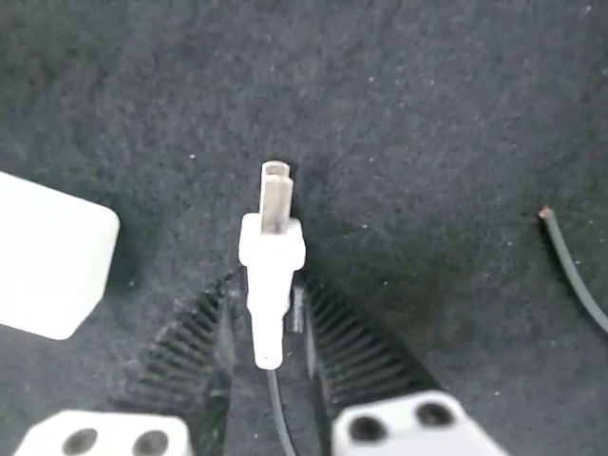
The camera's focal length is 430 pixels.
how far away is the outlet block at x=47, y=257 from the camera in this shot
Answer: The depth is 10 cm.
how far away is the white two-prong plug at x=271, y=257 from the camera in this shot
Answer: The depth is 10 cm.
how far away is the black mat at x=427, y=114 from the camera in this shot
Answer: The depth is 10 cm.
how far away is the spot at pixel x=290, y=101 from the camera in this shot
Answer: The depth is 10 cm.
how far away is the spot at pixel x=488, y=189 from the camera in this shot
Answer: The depth is 11 cm.
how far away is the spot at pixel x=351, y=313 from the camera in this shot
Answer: The depth is 11 cm.
